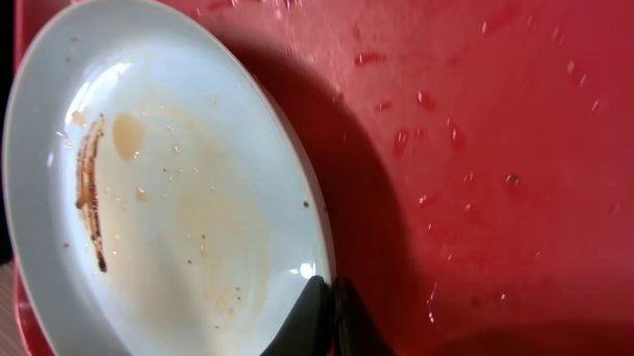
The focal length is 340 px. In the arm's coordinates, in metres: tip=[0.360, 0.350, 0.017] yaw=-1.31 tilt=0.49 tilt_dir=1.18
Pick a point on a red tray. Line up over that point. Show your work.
Red tray: at (468, 92)
Where the gripper would land: (357, 259)
Gap right in the picture ≈ 0.033 m
Gap up in the picture ≈ 0.056 m
Picture right, in the arm's axes = (cos(yaw), sin(yaw)) = (cos(-1.31), sin(-1.31)) = (0.258, -0.966)
Picture up, in the arm's axes = (-sin(yaw), cos(yaw)) = (0.966, 0.258)
Move = gap right × picture right + gap up × picture up = 0.033 × (0.258, -0.966) + 0.056 × (0.966, 0.258) = (0.063, -0.017) m
New position = tip + move = (0.360, 0.350) + (0.063, -0.017) = (0.423, 0.333) m
Distance to move = √(0.063² + (-0.017)²) = 0.065 m
Lined up before moving (within 0.02 m)? 0.065 ≥ 0.02, so no
